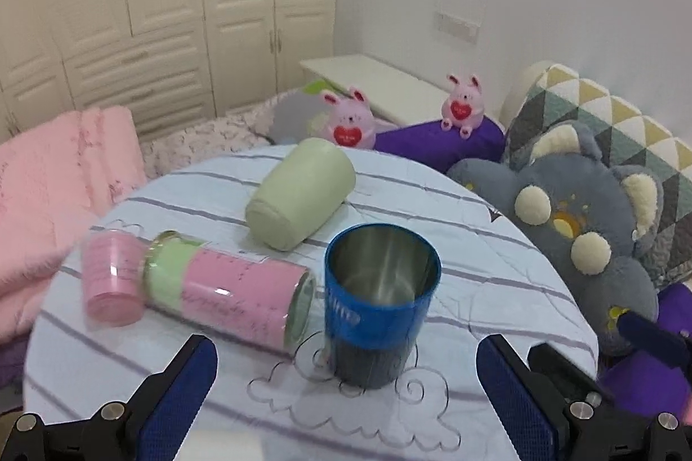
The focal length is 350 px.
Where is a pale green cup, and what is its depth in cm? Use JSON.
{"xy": [298, 193], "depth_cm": 31.6}
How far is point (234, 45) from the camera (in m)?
1.62
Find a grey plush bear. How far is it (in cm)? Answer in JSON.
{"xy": [576, 231], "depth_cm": 64.5}
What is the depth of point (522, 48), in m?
0.96
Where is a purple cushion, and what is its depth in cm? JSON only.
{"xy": [442, 141], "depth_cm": 80.9}
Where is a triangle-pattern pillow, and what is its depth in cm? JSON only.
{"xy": [634, 135], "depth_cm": 61.8}
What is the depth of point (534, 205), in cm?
71.4
